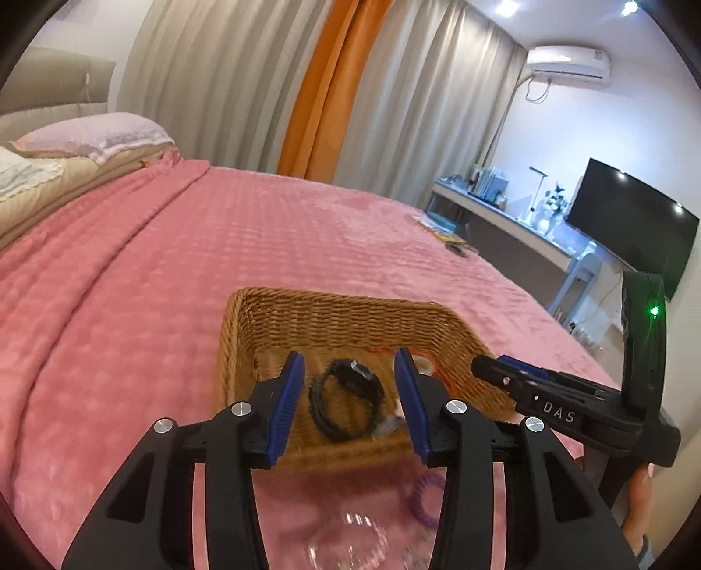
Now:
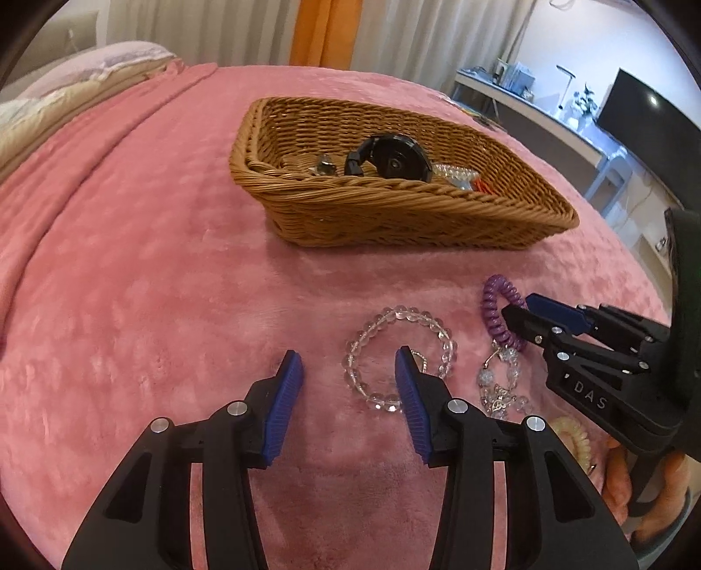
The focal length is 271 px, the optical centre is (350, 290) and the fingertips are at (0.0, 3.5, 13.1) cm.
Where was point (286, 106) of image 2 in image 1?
[261, 299]
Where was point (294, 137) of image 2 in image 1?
[268, 329]
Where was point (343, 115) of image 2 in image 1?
[313, 310]
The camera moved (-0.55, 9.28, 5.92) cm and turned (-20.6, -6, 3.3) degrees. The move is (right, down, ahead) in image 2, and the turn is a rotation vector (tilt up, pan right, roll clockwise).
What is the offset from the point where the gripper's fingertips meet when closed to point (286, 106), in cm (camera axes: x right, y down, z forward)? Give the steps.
Same point in image 1: (261, 299)
Lens distortion: too large to triangulate
Estimated depth ≈ 21.3 cm
Right of the camera ≈ -6.2 cm
Down from the camera ≈ -17.9 cm
From the fingertips = (right, down, depth) - fingertips = (-6.2, -17.9, 21.3) - (0.0, 3.5, 13.1) = (-6.2, -21.4, 8.2) cm
Between the fingers? no
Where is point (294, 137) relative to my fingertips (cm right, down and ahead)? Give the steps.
Same point in image 1: (268, 329)
Lens distortion: too large to triangulate
Estimated depth ≈ 23.3 cm
Right of the camera ≈ -5.5 cm
Down from the camera ≈ -15.1 cm
From the fingertips = (right, down, depth) - fingertips = (-5.5, -15.1, 23.3) - (0.0, 3.5, 13.1) = (-5.5, -18.6, 10.2) cm
Between the fingers? no
